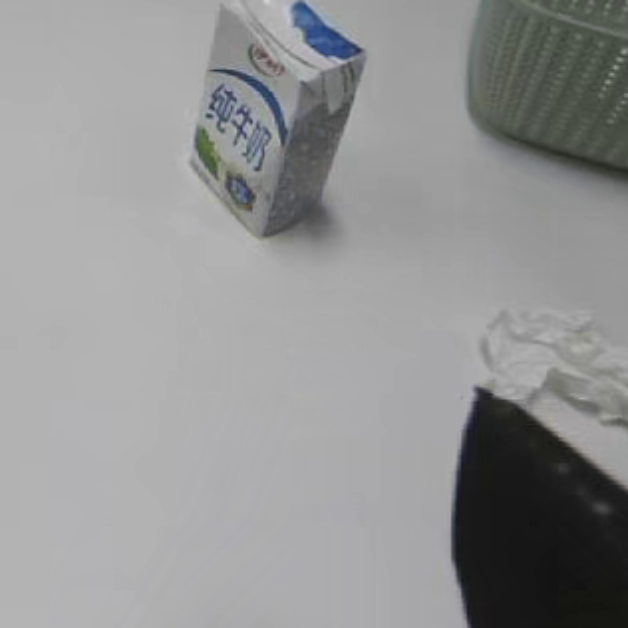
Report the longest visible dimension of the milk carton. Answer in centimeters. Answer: 10.7cm
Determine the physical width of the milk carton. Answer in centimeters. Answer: 6.7cm
